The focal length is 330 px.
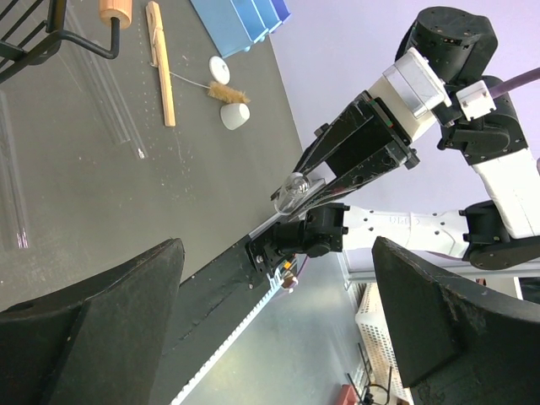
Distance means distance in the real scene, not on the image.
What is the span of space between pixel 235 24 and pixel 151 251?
0.540 m

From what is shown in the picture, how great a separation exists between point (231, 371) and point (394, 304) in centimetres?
44.4

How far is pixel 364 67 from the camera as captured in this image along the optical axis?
76.8cm

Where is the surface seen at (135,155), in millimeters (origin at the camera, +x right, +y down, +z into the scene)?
(-177, -60, 418)

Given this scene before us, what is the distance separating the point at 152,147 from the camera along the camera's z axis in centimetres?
44.3

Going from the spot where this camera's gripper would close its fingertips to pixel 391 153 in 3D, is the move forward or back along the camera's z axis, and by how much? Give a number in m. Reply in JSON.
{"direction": "forward", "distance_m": 0.122}

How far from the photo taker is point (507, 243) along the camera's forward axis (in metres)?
0.468

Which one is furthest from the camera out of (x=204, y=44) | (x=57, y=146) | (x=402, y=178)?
(x=402, y=178)

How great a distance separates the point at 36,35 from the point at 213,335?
1.379ft

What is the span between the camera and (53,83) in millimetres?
346

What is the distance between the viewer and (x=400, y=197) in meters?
0.831

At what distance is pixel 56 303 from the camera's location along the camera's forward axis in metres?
0.076

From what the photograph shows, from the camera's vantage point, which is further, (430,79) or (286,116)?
(286,116)

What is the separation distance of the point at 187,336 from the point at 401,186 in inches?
24.35

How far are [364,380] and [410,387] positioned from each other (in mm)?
942

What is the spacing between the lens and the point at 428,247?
20.63 inches

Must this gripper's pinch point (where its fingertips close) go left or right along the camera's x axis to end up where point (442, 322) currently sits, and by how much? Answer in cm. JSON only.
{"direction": "right", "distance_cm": 4.3}

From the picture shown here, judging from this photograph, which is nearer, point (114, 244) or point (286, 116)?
point (114, 244)

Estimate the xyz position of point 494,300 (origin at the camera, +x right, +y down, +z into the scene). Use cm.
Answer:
(5.2, 2.3, 7.7)

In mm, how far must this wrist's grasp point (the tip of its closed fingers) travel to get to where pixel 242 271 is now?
421

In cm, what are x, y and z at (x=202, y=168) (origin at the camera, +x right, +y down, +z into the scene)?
(-11.3, -5.5, 51.9)

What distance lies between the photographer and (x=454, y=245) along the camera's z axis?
19.87 inches

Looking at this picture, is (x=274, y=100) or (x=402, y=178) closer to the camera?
(x=274, y=100)

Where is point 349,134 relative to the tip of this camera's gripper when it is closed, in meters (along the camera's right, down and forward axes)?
(0.065, -0.079, 0.137)

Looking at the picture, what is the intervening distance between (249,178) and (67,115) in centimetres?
32.5

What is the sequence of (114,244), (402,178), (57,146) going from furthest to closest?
1. (402,178)
2. (114,244)
3. (57,146)

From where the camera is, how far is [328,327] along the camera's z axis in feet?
2.590
